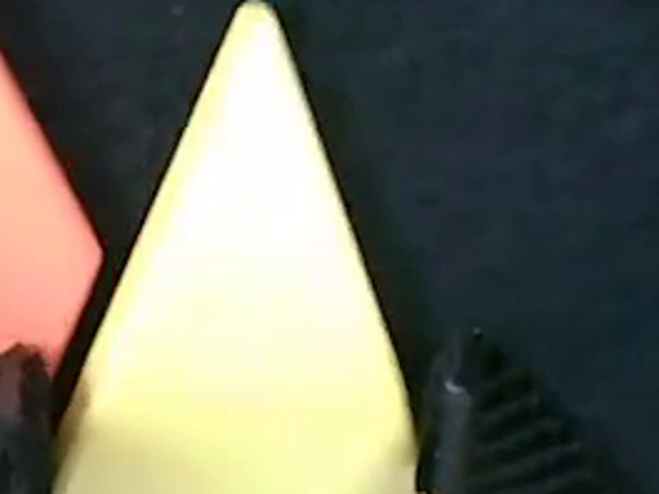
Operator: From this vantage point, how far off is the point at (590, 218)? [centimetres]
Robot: 13.1
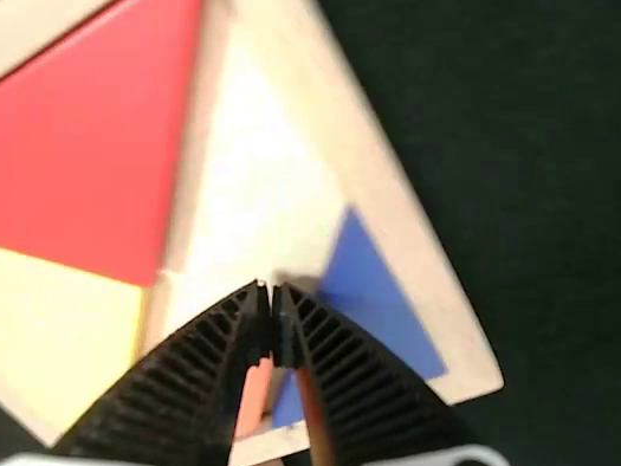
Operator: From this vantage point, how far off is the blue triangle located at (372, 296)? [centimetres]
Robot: 12.7
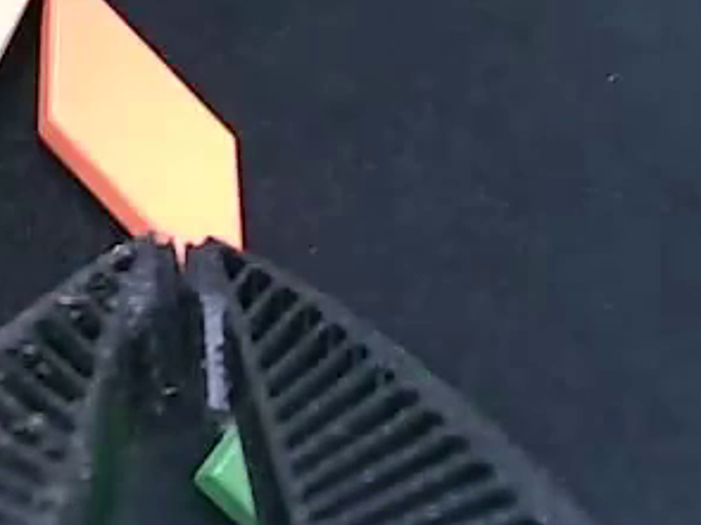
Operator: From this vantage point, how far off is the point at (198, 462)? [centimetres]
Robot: 18.7
